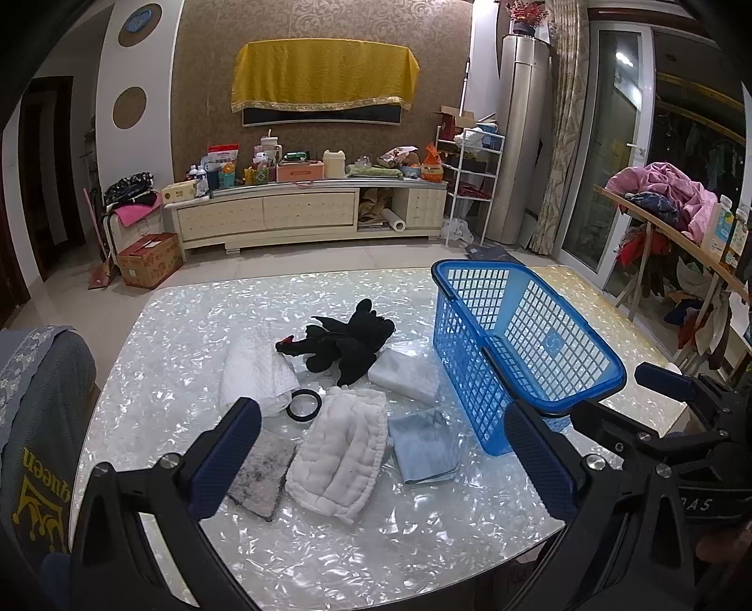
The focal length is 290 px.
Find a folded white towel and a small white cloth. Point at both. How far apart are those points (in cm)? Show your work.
Folded white towel: at (251, 371), depth: about 34.1 cm
Small white cloth: at (406, 373), depth: about 38.3 cm
Difference in the image plane: about 20.2 cm
Depth difference = 38.3 - 34.1 = 4.2 cm
Straight-line distance = sqrt(difference in the image plane^2 + depth difference^2) = sqrt(20.2^2 + 4.2^2) = 20.6 cm
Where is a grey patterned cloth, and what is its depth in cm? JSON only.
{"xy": [263, 473], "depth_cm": 26.5}
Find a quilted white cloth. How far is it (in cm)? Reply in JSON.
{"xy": [340, 456], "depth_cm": 27.9}
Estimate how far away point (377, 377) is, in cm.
37.6
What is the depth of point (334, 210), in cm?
164.0
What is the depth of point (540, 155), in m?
1.758
